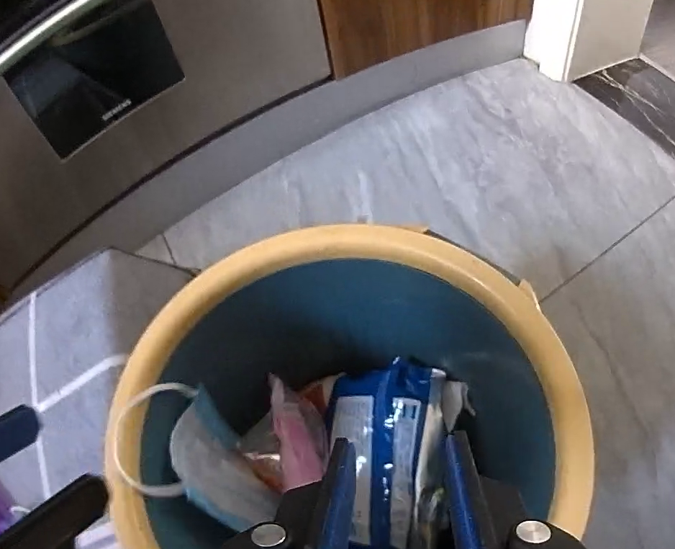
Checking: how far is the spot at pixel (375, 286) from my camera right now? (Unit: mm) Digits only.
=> 285
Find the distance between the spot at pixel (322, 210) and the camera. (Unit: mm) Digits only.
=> 642
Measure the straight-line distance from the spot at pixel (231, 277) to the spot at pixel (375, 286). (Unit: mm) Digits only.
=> 92
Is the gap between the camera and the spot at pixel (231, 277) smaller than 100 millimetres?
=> no
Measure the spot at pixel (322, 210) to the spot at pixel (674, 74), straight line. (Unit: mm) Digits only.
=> 891
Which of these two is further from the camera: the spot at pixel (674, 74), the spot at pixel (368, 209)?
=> spot at pixel (674, 74)
